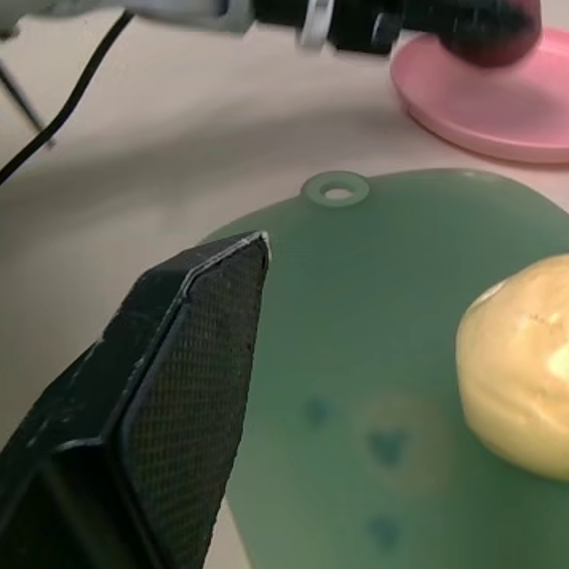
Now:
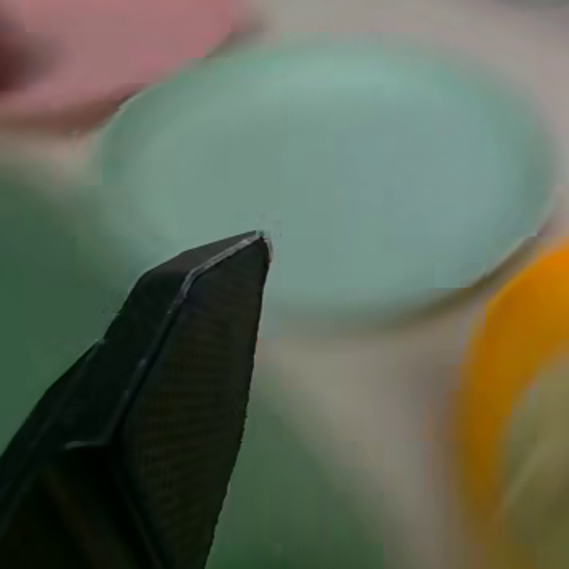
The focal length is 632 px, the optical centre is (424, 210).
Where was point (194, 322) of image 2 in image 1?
on the gripper
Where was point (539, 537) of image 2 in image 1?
out of view
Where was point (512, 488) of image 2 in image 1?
out of view
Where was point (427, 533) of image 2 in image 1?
out of view
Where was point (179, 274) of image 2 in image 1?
on the gripper
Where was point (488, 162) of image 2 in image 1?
out of view
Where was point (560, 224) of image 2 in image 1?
out of view
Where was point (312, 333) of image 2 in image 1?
out of view
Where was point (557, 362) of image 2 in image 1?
out of view
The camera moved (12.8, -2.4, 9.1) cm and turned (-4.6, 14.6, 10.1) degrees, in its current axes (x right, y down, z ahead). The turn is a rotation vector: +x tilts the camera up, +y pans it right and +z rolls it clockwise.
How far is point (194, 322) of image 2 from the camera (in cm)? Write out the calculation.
Match in image 1: it moves with the camera, so can't triangulate
Estimated depth ~ 7.2 cm
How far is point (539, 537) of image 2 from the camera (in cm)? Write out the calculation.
Match in image 1: out of view, so can't triangulate
Estimated depth ~ 16.6 cm
